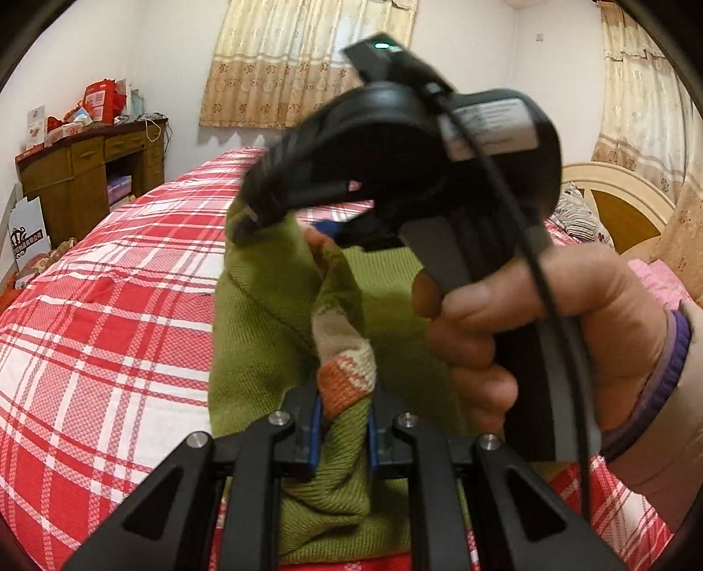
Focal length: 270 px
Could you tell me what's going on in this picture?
In a bedroom, a hand holds a black handheld device with a cable over a folded green knitted garment on a red and white plaid bed, while a black gripper pinches part of the fabric.
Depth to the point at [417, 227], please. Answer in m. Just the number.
0.112
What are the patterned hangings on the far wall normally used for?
Covering a window
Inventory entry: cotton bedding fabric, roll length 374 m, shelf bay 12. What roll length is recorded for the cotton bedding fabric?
The recorded roll length is 374 m.
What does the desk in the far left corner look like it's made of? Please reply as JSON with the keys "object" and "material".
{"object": "desk", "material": "wood"}
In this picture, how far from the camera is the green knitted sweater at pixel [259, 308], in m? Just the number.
0.154
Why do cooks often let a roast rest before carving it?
Resting lets the juices settle back through the meat, so less runs out when it's cut.
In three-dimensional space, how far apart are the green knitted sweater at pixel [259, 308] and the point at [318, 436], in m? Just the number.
0.094
